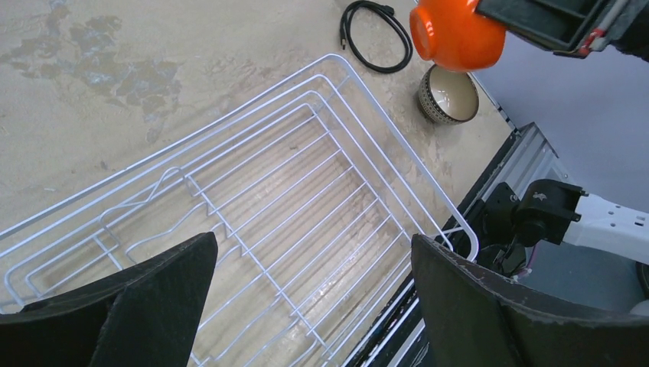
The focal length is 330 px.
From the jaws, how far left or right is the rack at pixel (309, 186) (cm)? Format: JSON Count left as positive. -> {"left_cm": 2.0}
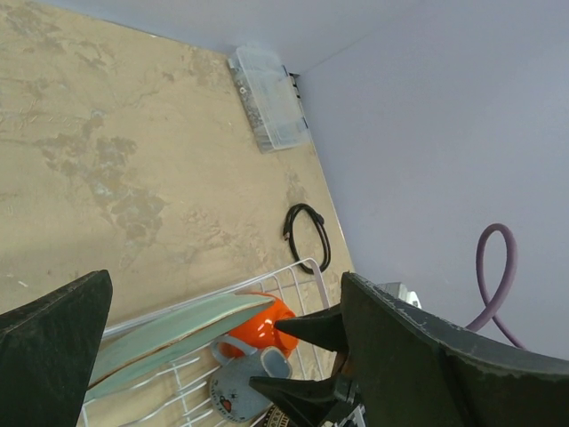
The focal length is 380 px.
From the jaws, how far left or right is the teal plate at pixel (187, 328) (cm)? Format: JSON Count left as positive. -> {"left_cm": 3.4}
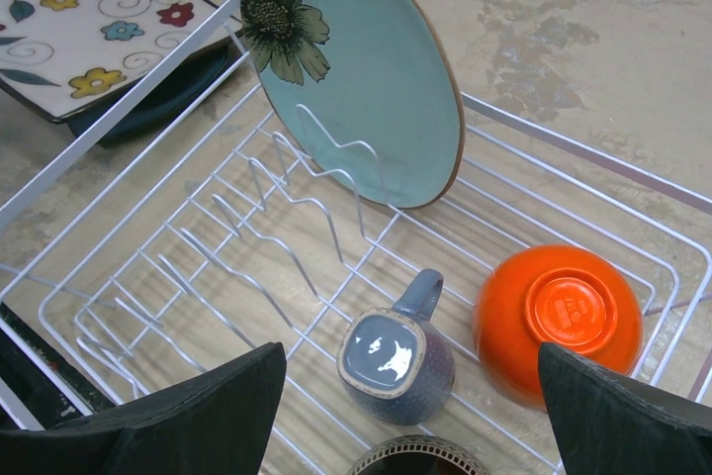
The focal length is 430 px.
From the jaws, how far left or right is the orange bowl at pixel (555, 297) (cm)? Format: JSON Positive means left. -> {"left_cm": -8.4}
